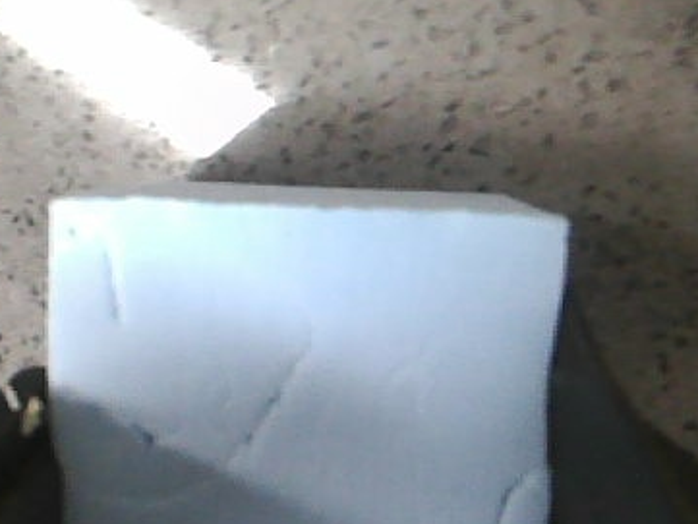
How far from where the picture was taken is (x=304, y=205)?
0.109 meters

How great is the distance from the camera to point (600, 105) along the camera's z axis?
159 mm

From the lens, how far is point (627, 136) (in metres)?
0.160

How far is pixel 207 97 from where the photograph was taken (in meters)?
0.166

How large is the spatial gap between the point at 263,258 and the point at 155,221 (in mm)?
13

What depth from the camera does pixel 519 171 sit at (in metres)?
0.163

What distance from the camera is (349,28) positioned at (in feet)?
0.527

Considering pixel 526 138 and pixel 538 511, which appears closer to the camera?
pixel 538 511

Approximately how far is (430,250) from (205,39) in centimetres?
7.5

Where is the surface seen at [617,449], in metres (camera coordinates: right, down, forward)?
(0.025, 0.017, 0.093)

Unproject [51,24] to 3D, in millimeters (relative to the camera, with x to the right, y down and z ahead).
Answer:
(-54, -43, 166)

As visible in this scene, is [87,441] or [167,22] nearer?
[87,441]

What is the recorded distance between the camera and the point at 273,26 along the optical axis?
0.162 m

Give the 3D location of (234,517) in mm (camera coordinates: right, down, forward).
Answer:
(-13, 29, 111)

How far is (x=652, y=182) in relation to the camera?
0.161 m

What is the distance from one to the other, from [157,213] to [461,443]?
4.3 cm

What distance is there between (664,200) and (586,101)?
0.068 feet

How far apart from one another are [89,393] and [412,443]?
0.037 meters

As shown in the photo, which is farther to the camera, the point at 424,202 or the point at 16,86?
the point at 16,86

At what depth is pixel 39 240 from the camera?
0.580 ft

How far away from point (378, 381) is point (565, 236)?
1.04 inches
